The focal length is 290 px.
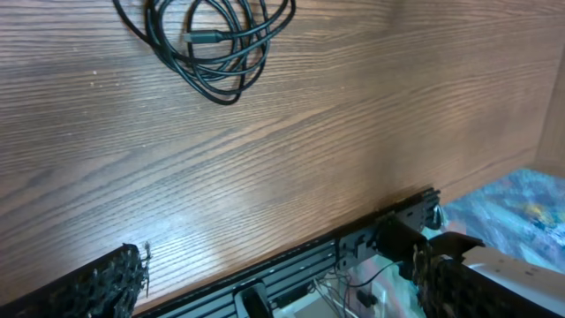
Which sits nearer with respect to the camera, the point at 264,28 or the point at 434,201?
the point at 264,28

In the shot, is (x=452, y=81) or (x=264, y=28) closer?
(x=264, y=28)

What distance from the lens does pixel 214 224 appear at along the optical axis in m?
0.366

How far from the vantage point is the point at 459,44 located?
0.473 m

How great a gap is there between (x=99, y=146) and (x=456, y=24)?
1.749 feet

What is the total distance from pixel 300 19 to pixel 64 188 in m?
0.308

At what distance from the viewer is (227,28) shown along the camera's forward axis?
0.301m

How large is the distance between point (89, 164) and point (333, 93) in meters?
0.295

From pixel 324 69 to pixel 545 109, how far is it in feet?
2.159

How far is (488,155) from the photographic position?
628 mm

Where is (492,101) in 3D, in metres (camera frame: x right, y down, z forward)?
(0.417, -0.116, 0.568)

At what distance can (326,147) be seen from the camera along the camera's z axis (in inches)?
16.14

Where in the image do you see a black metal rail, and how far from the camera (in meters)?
(291, 260), 0.425 meters

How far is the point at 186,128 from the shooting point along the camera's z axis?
31.3 centimetres

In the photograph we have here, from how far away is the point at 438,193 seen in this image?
0.548m

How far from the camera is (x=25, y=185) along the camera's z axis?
0.262 m

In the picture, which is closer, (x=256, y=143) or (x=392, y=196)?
(x=256, y=143)

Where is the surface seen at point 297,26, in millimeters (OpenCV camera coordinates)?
(16, -155, 336)
